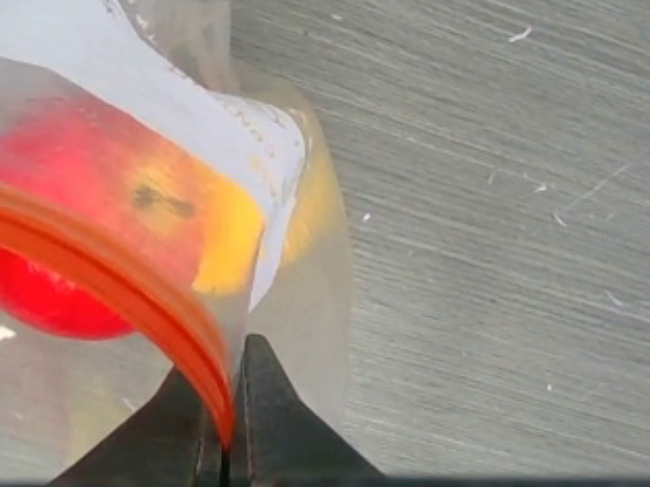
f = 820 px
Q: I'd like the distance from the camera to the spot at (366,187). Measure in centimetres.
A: 38.2 cm.
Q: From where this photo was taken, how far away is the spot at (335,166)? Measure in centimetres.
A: 37.7 cm.
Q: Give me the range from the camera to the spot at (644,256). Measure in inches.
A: 16.5 in.
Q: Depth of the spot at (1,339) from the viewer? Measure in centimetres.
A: 34.6 cm.
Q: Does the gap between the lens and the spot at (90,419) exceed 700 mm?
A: No.
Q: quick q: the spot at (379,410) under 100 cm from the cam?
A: Yes.
